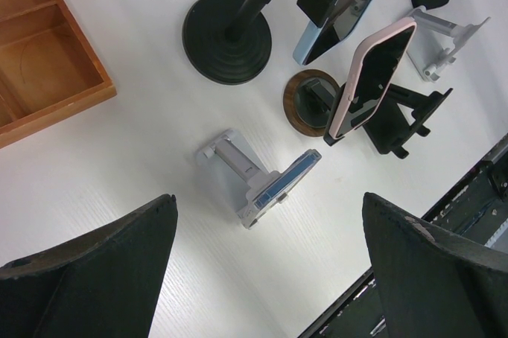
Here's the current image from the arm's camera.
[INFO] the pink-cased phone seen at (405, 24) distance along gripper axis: 202 mm
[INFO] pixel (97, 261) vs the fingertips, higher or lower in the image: lower
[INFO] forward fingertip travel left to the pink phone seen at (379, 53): 186 mm
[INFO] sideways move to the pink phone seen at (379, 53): 104 mm to the right
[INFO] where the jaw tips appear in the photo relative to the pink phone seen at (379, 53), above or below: below
